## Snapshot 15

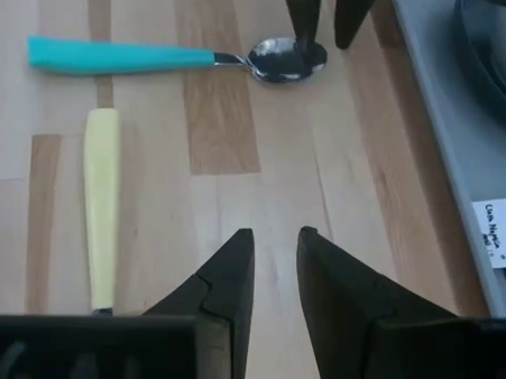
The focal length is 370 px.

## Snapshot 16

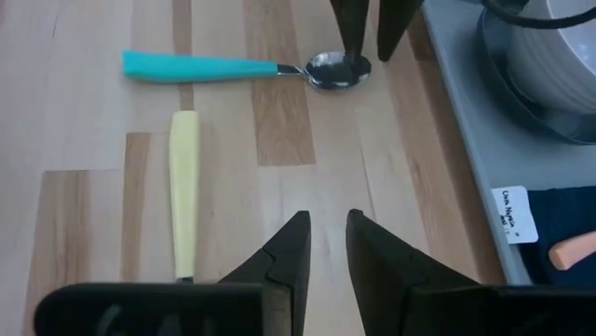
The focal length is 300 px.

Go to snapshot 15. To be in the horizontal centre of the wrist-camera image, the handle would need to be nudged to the right.
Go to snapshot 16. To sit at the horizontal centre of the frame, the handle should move right.
